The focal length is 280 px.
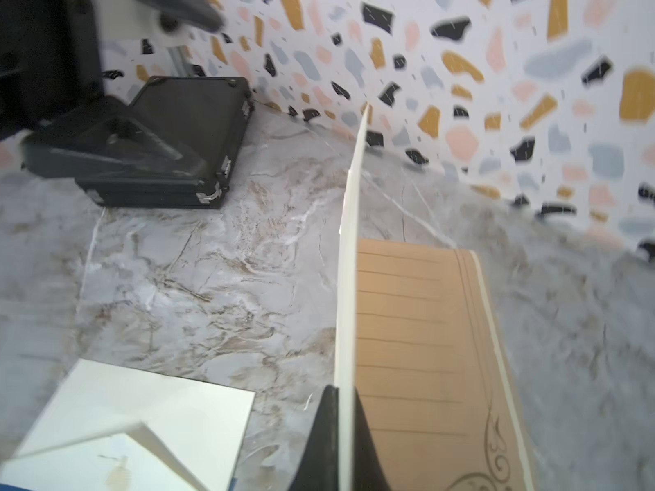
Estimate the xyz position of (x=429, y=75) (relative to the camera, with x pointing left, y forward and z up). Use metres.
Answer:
(-0.158, 0.412, 0.243)

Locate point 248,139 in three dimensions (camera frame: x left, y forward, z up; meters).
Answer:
(0.158, 0.570, 0.202)

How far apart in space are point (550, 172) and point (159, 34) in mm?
507

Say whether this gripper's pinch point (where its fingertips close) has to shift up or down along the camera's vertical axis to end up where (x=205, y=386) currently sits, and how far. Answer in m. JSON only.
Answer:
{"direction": "down", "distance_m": 0.101}

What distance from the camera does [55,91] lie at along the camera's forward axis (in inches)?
5.72

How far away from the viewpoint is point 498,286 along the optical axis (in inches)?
14.71

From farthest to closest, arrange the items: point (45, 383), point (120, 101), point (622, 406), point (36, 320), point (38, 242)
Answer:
point (38, 242)
point (36, 320)
point (45, 383)
point (622, 406)
point (120, 101)

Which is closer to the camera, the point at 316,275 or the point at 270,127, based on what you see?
the point at 316,275

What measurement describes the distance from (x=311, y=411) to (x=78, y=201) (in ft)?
1.655

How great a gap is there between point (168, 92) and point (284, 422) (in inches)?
23.07

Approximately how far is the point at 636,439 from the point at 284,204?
513mm

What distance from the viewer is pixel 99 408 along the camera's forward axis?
319 millimetres

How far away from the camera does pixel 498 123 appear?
0.403 meters

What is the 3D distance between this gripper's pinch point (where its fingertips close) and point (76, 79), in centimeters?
19.7

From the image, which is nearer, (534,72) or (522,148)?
(534,72)

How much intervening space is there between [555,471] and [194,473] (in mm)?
361

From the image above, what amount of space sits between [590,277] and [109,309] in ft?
2.187

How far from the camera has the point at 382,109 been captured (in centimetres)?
49.9

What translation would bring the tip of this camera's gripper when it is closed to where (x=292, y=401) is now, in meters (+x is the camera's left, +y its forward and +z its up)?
(0.044, 0.217, -0.113)

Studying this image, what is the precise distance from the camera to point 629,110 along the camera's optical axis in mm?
311

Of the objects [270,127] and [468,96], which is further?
[270,127]

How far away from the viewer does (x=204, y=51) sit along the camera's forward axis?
654mm

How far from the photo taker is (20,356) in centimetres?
35.4

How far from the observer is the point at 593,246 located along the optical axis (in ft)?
1.322

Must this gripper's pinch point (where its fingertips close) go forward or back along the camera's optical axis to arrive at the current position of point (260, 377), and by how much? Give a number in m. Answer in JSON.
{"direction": "forward", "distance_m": 0.232}

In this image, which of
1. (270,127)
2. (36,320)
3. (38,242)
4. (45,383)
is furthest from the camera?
(270,127)

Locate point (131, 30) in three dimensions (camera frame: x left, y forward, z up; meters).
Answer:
(0.110, 0.161, 0.113)
